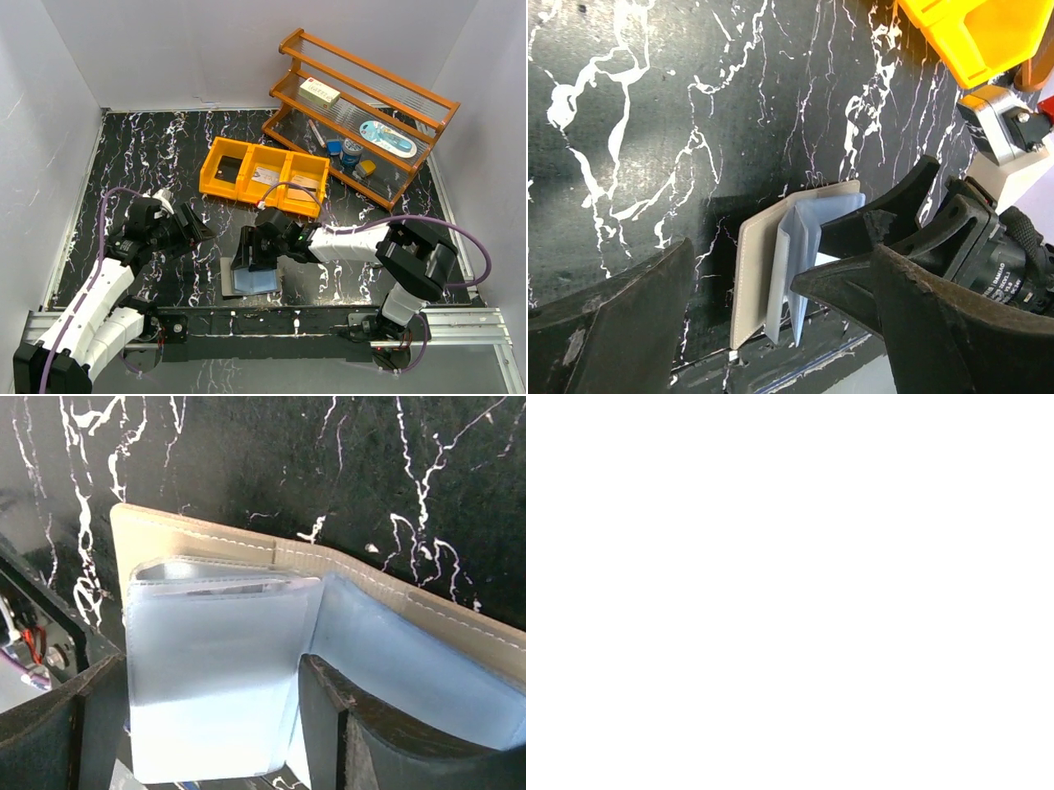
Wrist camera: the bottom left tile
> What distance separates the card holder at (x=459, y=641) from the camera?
0.125 metres.
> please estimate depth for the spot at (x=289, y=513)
0.145 metres.
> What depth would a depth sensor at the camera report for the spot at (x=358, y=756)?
0.082 metres.
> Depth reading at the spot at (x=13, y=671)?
0.442 metres.
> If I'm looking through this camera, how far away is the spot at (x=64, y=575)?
0.271 metres.
